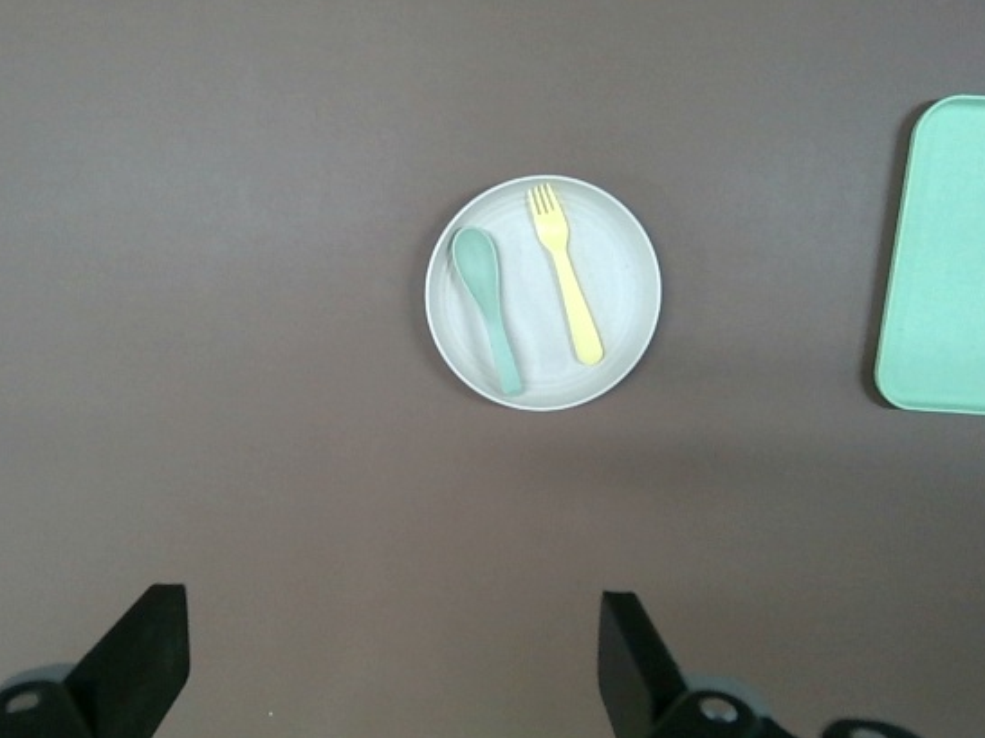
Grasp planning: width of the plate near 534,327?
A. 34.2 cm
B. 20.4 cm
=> B
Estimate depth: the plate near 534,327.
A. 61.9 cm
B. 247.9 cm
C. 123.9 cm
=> A
